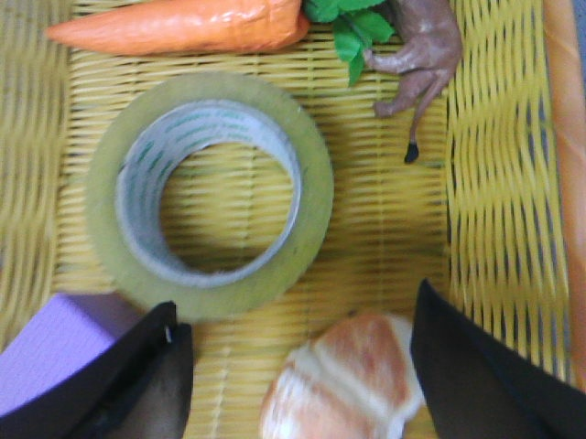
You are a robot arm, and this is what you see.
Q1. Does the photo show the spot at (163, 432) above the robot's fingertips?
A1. No.

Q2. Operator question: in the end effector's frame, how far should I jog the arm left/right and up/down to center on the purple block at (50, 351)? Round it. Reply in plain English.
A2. In the tool frame, pointing the fingers straight at the purple block at (50, 351) calls for a shift of 9 cm left and 4 cm down.

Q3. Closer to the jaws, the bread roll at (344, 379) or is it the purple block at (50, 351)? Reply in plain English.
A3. Comparing the bread roll at (344, 379) with the purple block at (50, 351), the fingertips are nearer to the bread roll.

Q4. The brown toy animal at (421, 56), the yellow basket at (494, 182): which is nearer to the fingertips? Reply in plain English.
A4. For the brown toy animal at (421, 56) versus the yellow basket at (494, 182), the item nearer the tool tip is the yellow basket.

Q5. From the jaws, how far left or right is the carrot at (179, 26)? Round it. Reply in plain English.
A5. The off-center distance of the carrot at (179, 26) from the gripper centerline is 6 cm left.

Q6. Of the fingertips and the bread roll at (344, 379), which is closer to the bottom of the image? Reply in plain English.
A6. The bread roll at (344, 379) is closer to the bottom edge than the fingertips.

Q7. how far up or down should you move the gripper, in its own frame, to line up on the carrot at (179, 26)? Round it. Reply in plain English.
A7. The gripper's vertical error to the carrot at (179, 26), expressed in its own frame, is 8 cm up.

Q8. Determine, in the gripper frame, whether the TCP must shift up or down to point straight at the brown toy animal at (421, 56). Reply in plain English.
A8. For pointing at the brown toy animal at (421, 56), the required vertical shift in the end effector's frame is up.

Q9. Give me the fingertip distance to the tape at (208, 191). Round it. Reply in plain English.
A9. The tape at (208, 191) lies roughly 15 cm from the fingertips.

